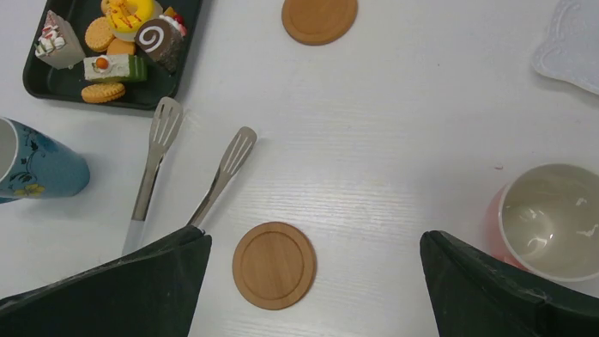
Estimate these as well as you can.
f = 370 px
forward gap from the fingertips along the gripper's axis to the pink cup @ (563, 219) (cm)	9.4
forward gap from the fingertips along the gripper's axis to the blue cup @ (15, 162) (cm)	17.2
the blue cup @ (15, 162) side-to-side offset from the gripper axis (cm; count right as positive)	-30.0
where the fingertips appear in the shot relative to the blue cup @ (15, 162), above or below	below
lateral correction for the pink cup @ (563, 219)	right
